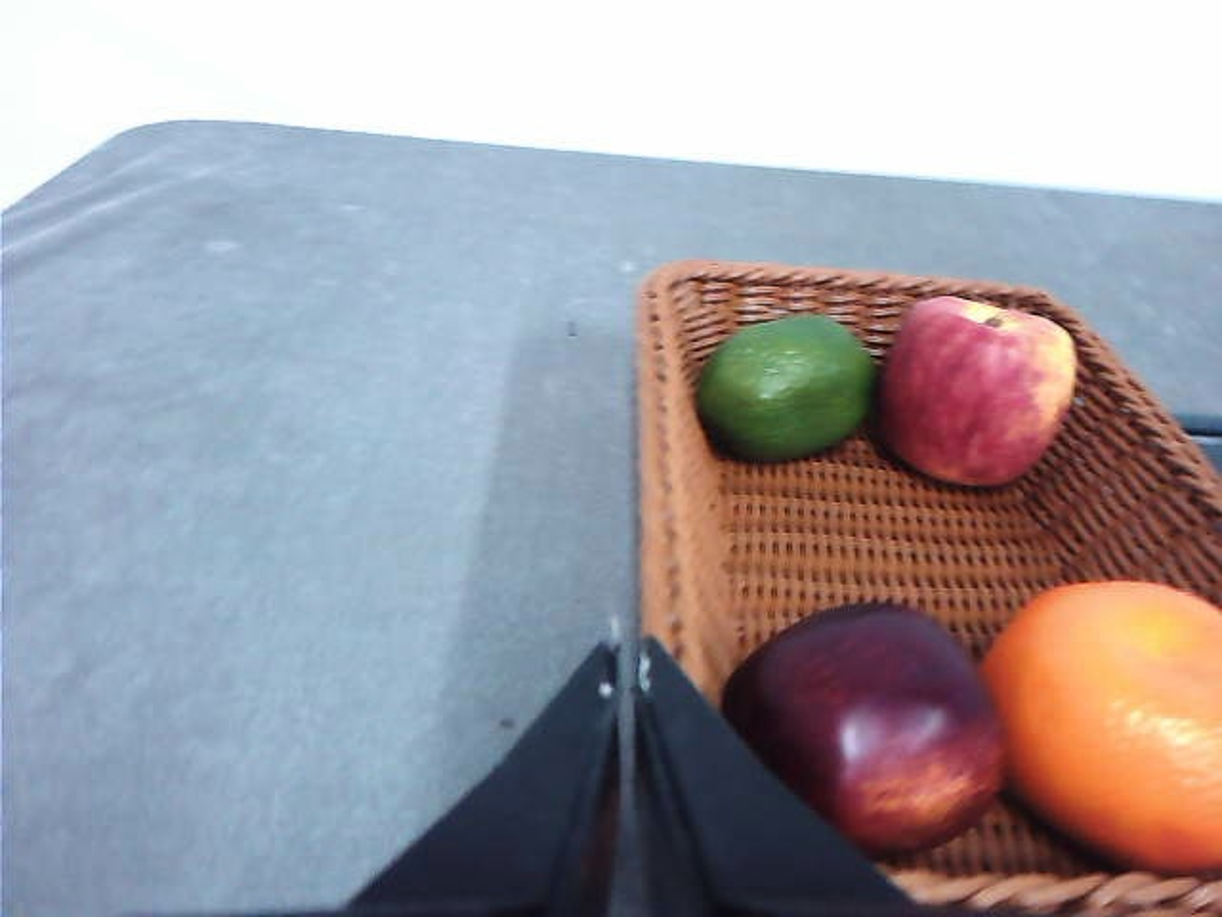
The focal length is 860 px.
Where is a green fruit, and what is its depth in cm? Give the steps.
Pixel: (783, 388)
Opposite edges: (772, 321), (801, 457)
Apparent span = √((801 − 772)² + (457 − 321)²) = 139 px
Actual span ≈ 5.6 cm
Distance from the camera = focal length × actual span ÷ apparent span = 860 × 5.6 ÷ 139 = 34.6 cm
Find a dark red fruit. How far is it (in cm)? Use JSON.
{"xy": [869, 723], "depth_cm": 19.8}
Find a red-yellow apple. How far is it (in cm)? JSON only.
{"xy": [974, 388], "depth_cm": 32.4}
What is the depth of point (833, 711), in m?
0.20
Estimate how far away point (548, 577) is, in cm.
32.0
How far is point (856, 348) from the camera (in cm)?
35.3
